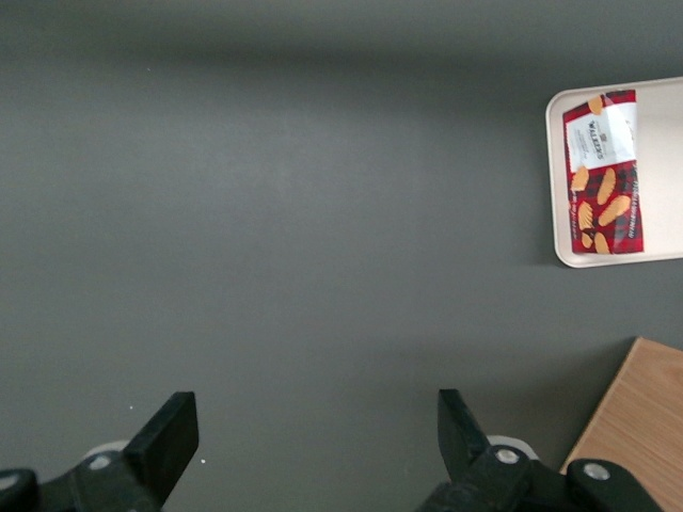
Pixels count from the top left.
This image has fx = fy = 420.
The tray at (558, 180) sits 0.627 m from the camera.
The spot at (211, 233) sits 0.659 m from the camera.
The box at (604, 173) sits 0.549 m from the camera.
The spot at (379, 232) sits 0.647 m from the camera.
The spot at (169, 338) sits 0.677 m from the camera.
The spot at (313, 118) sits 0.637 m from the camera.
